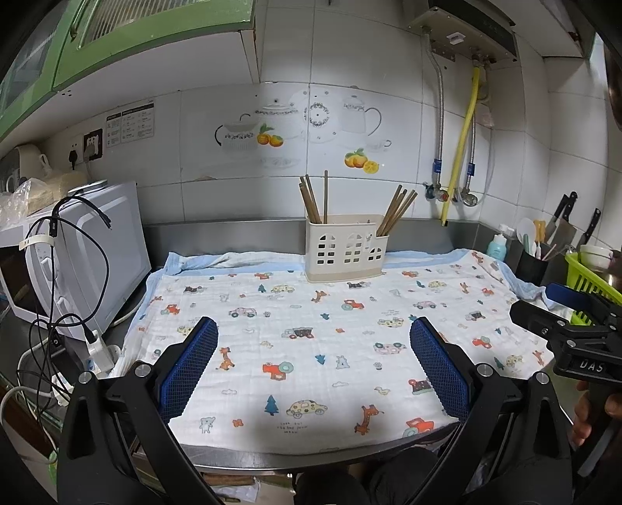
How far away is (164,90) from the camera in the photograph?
0.399 m

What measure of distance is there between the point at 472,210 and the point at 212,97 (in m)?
0.896

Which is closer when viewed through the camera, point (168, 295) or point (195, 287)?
point (168, 295)

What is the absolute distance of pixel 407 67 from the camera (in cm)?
49.4

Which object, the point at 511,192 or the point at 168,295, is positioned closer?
the point at 168,295

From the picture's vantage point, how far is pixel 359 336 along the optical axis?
0.390m

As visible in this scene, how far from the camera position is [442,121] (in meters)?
0.532

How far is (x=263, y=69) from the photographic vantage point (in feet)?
1.492

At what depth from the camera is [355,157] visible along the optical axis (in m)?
0.592

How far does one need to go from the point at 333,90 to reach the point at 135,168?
1.857 feet

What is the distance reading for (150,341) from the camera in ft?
1.070

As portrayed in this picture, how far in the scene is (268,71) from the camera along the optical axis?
45.9 centimetres

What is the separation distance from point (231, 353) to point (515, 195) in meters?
0.886

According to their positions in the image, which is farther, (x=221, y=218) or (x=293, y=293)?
(x=221, y=218)

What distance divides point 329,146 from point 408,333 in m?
0.471

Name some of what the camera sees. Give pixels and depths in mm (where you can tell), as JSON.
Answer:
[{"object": "patterned cloth", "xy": [311, 341], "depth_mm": 378}, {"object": "cream plastic utensil holder", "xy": [343, 253], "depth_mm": 529}, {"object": "white microwave", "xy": [77, 256]}]

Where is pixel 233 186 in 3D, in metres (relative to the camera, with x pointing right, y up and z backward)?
(-0.203, 0.165, -0.569)

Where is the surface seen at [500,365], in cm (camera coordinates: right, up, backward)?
(33.1, -20.2, -29.0)
